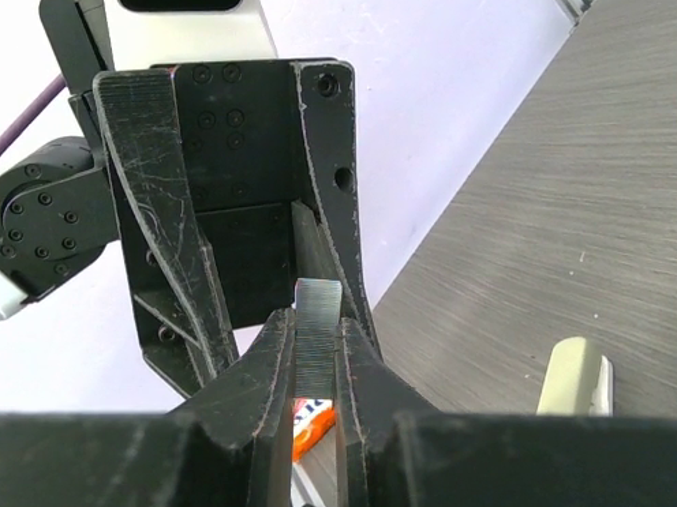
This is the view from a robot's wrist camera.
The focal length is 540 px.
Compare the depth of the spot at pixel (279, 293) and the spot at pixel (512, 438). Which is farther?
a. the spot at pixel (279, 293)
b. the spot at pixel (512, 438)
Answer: a. the spot at pixel (279, 293)
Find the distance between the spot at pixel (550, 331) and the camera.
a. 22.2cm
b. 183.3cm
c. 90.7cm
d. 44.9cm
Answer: d. 44.9cm
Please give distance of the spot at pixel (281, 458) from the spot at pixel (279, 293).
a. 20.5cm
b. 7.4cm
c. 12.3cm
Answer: c. 12.3cm
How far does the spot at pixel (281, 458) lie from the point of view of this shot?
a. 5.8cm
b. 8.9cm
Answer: b. 8.9cm
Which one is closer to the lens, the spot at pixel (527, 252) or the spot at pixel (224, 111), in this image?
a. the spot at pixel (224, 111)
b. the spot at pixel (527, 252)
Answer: a. the spot at pixel (224, 111)
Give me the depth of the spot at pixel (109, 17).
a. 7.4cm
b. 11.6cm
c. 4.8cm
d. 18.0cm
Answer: d. 18.0cm
